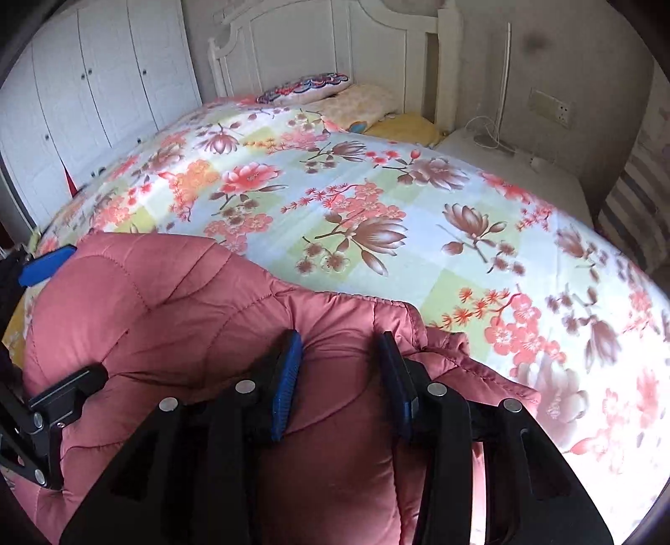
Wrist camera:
* **camera depth of the padded jacket at (189, 315):** 12.7 cm.
* **d(pixel (446, 153), pixel (417, 107)):** 37.7 cm.
* **range to pixel (140, 194):** 31.1 cm.
* **the padded jacket at (189, 315) ↔ pixel (195, 132) distance:** 43.0 cm.
